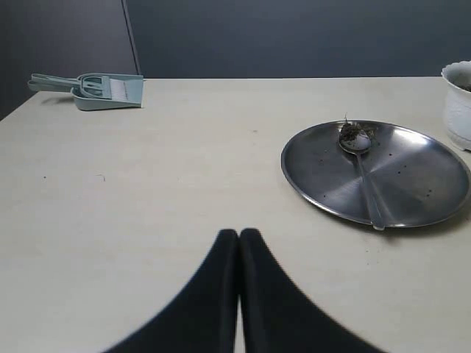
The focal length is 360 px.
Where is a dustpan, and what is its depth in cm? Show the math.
Position in the image: (104, 90)
Edges: (36, 91), (143, 91)
Span in pixels = 143 - 36 = 107 px
Physical span ~ 19.8 cm
Distance = focal length * physical span / span in pixels = 360 * 19.8 / 107 = 66.6 cm
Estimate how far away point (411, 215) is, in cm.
35.4
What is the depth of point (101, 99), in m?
0.589
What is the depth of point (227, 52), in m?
0.937
